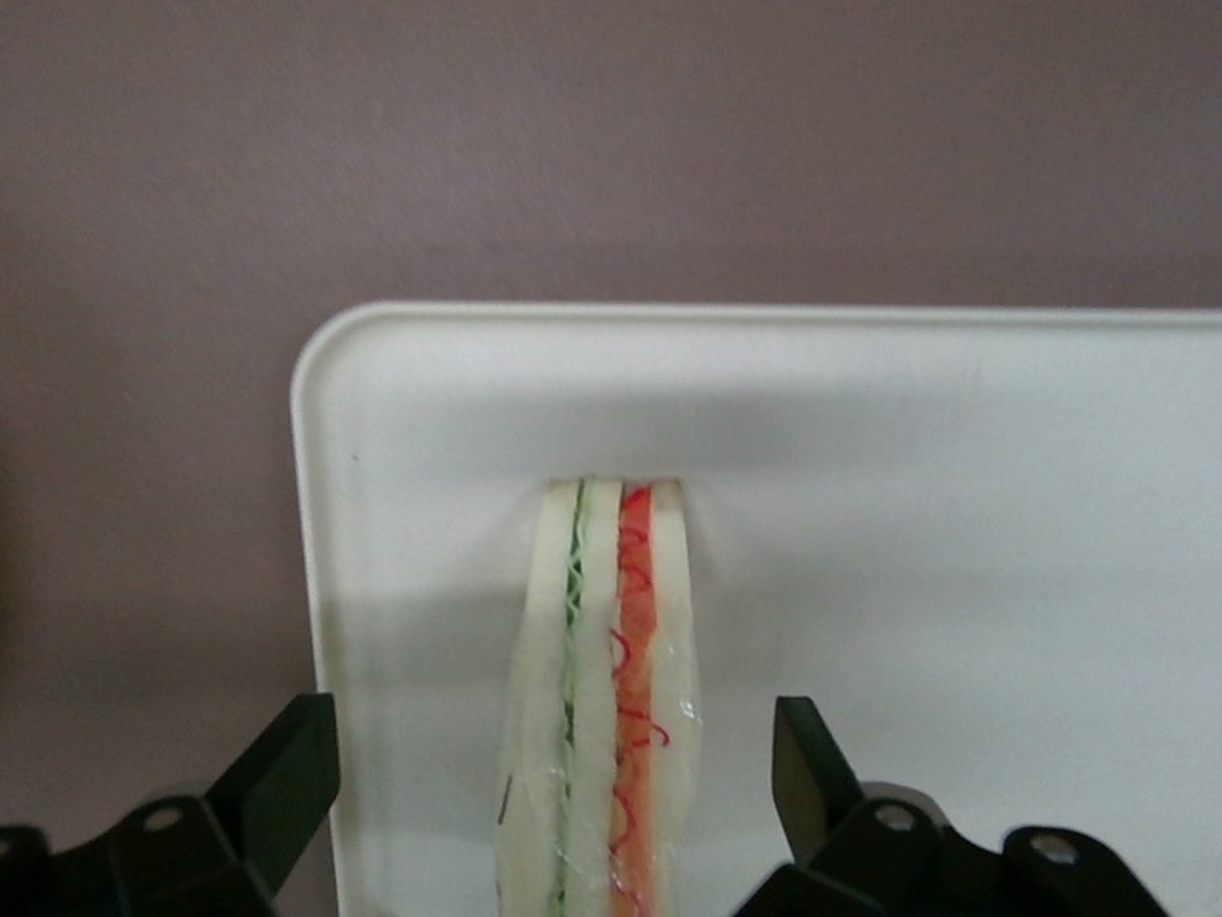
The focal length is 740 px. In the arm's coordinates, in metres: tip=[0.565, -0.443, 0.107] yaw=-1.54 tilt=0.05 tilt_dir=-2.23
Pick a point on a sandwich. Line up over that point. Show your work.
Sandwich: at (602, 669)
Going straight down, the gripper lands at: (566, 601)
Error right in the image ≈ 0.011 m
Error up in the image ≈ -0.013 m
Image right, in the arm's axes = (cos(yaw), sin(yaw)) = (cos(-1.54), sin(-1.54)) = (0.031, -1.000)
Image up, in the arm's axes = (-sin(yaw), cos(yaw)) = (1.000, 0.031)
Move = error right × image right + error up × image up = 0.011 × (0.031, -1.000) + (-0.013) × (1.000, 0.031) = (-0.013, -0.011) m
Goal = tip + move = (0.565, -0.443) + (-0.013, -0.011) = (0.552, -0.454) m
Distance to move = √((-0.013)² + (-0.011)²) = 0.017 m
Lined up to begin with (within 0.02 m)? 0.017 < 0.02, so yes
